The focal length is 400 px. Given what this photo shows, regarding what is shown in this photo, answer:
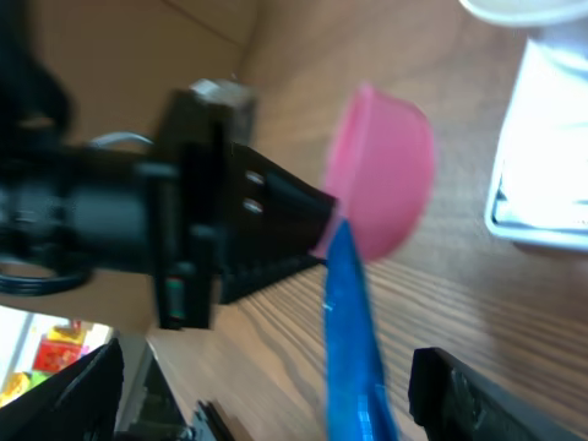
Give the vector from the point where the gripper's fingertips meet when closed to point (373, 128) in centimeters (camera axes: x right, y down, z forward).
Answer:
(3.3, -6.7, 4.5)

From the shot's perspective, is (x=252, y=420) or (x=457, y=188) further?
(x=252, y=420)

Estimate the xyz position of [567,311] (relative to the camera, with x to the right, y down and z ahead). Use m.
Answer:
(0.139, 0.046, 0.208)

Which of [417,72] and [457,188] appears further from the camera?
[417,72]

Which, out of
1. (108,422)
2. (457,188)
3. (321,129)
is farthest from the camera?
(321,129)

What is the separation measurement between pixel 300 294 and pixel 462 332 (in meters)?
0.186

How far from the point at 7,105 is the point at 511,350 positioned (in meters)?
0.270

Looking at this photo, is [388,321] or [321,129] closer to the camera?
[388,321]

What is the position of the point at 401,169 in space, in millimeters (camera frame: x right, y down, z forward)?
(36, -17, 137)

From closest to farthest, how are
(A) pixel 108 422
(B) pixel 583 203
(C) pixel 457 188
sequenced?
1. (A) pixel 108 422
2. (B) pixel 583 203
3. (C) pixel 457 188

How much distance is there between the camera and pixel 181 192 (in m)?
0.147

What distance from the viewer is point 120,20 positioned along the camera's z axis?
754mm

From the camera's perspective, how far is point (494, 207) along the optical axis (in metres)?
0.239

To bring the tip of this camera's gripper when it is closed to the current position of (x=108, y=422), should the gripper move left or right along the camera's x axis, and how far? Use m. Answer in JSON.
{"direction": "left", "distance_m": 0.035}

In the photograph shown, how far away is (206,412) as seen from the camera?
0.470 metres

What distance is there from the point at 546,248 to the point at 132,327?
0.803m

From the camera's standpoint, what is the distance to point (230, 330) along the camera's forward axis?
51.6 cm

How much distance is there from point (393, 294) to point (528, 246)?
0.334 ft

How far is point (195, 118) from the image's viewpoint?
16.0cm

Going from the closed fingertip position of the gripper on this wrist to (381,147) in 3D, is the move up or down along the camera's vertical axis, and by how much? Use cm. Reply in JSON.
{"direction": "up", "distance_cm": 6.0}

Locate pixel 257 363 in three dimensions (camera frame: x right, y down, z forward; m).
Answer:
(-0.040, 0.157, 0.436)

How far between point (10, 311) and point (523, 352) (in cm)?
239.4

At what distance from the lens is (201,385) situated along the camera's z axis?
54.0cm

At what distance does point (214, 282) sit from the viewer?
17.0 centimetres

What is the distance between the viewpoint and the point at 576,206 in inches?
7.98

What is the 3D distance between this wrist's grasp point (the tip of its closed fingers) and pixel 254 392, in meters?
0.364

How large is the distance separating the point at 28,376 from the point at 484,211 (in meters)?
2.442
